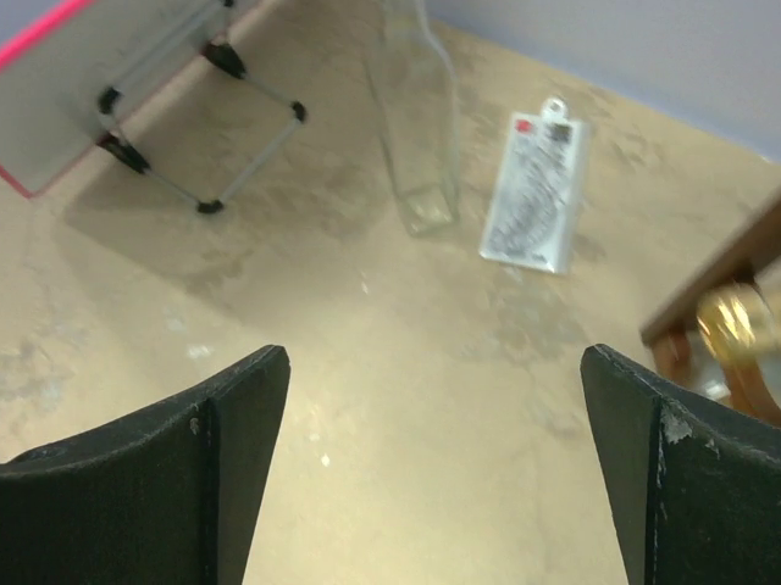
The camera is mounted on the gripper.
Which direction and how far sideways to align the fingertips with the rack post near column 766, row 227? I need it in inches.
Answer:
right by 6.8 in
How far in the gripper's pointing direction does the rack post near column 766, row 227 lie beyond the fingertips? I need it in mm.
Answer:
120 mm
